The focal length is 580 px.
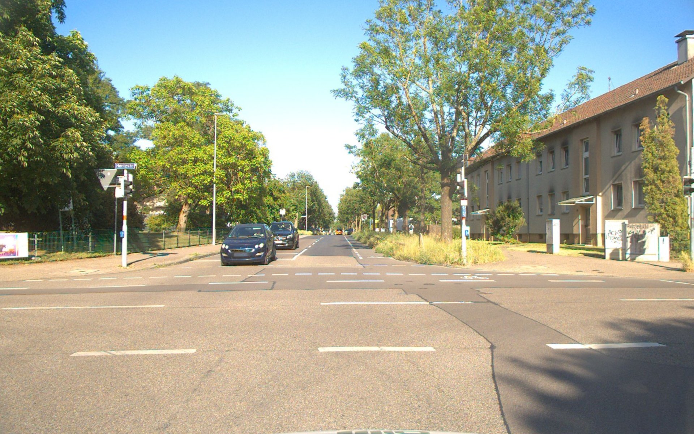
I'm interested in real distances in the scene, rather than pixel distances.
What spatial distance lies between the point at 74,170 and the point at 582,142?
27.8 metres

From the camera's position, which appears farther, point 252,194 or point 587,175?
point 252,194

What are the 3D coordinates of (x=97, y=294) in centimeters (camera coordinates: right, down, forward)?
(-560, 169, 1280)

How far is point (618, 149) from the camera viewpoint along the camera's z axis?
32090mm

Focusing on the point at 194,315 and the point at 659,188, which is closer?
the point at 194,315

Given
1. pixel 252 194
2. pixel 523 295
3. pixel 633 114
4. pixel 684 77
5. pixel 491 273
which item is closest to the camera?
pixel 523 295

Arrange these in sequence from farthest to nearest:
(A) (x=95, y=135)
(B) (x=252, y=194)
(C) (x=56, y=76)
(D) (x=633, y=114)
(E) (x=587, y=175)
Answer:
(B) (x=252, y=194) > (E) (x=587, y=175) > (D) (x=633, y=114) > (A) (x=95, y=135) > (C) (x=56, y=76)

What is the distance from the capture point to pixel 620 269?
18.7 m

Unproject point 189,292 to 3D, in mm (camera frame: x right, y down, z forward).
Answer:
(-3577, 1642, 12788)

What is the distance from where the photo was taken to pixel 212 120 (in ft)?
149

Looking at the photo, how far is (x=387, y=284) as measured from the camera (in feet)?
46.0

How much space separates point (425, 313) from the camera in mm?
9725

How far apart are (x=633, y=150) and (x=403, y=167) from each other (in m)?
18.3

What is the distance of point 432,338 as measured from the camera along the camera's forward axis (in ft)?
25.4

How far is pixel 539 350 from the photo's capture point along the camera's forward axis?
7.13 m

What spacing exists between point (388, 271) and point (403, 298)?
653 cm

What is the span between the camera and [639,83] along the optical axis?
34316mm

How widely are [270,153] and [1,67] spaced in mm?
27702

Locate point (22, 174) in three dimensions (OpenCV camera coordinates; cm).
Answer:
(-1080, -122, 1907)

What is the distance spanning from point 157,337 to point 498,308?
5.89 metres

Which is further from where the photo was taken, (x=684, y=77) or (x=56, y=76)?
(x=684, y=77)

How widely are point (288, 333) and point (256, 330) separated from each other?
0.50 metres

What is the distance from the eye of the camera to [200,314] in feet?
31.7
